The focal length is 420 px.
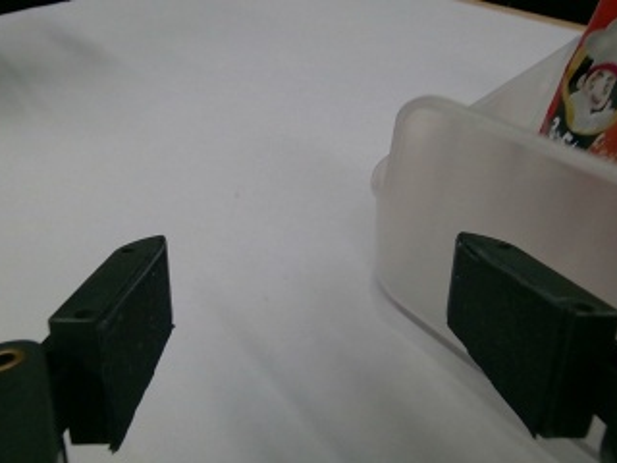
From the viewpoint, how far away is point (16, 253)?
186mm

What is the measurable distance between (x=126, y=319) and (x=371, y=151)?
0.659 ft

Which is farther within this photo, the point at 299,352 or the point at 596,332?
the point at 299,352

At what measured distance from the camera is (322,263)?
0.188 meters

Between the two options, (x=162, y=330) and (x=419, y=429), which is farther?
(x=419, y=429)

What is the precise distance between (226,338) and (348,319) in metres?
0.048

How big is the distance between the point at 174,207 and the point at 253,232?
1.81 inches

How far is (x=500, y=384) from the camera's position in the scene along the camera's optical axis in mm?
83

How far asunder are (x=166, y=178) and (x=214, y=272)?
76 mm

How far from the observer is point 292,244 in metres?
0.195

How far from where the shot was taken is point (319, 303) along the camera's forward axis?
172 millimetres

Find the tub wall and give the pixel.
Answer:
(486, 184)

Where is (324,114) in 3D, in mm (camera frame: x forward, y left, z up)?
(278, -10, 77)

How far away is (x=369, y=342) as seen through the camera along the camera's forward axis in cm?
16.1

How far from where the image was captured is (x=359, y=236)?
0.200 metres

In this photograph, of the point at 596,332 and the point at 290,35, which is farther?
the point at 290,35

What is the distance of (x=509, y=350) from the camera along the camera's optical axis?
0.080m

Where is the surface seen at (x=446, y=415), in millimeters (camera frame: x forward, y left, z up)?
(142, -45, -61)
